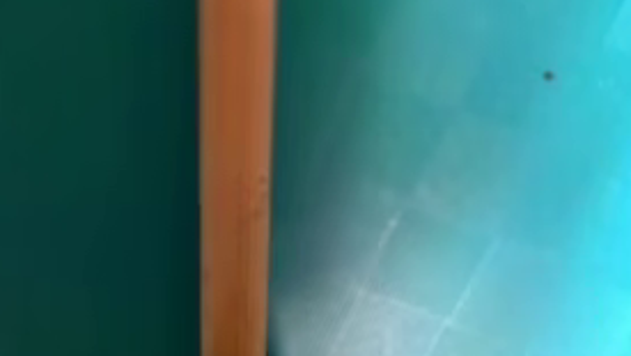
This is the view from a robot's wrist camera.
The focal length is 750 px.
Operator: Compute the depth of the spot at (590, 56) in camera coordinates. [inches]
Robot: The depth is 3.5 inches.
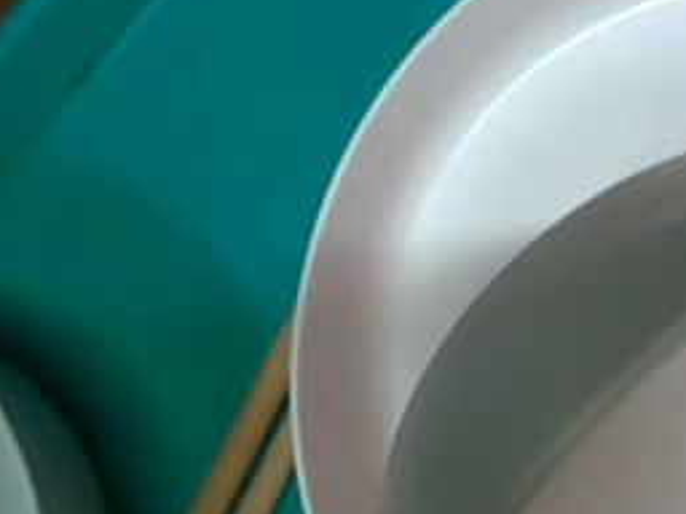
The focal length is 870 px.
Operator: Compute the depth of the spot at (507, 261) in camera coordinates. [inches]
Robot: The depth is 6.6 inches.
